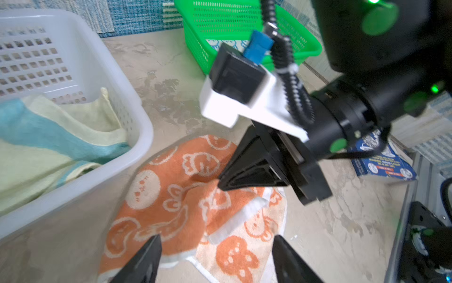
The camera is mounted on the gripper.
What vertical correction in the tool frame aligns the tool tip with the white basket seen at column 57, row 61 in cm? Leave out the unit. Count down as positive. Answer: -7.5
If you want to line up with the white basket seen at column 57, row 61, is it a left or a right move? Answer: left
Looking down the gripper's axis, how far ahead of the tips is the white basket seen at column 57, row 61 in cm? Leave out the unit. Answer: 22.3
